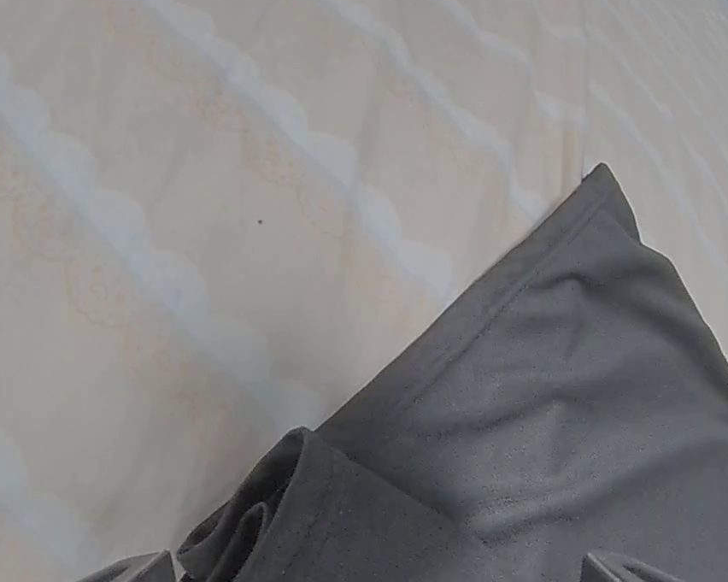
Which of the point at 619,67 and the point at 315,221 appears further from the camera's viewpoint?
the point at 619,67

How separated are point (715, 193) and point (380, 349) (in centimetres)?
36.0

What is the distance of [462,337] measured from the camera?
0.170 meters

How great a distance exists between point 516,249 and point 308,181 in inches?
3.77

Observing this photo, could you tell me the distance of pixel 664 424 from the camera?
0.204 m

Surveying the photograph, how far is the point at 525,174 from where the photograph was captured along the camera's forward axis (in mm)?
219

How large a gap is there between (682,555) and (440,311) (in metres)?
0.203

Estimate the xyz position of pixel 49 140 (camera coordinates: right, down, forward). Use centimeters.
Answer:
(-10.8, -5.4, 13.3)

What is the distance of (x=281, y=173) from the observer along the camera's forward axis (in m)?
0.164

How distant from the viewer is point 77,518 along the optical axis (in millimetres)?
106

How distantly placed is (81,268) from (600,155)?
278mm

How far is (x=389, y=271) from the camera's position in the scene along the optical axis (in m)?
0.170

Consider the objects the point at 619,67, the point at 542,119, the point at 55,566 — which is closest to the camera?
the point at 55,566

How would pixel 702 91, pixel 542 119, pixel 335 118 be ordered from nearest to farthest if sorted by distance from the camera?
pixel 335 118
pixel 542 119
pixel 702 91

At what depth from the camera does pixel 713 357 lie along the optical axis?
232 mm

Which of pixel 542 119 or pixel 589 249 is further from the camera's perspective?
pixel 542 119

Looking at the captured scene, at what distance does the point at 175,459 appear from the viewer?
12.1cm

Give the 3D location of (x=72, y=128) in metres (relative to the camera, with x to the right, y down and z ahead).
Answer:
(-0.101, -0.059, 0.137)

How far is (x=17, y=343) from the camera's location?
112 mm

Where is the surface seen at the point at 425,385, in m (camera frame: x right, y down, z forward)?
(0.022, 0.034, 0.157)

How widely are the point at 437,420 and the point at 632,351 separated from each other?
12.4 centimetres

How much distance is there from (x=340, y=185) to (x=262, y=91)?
1.99 inches

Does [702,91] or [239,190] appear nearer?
[239,190]
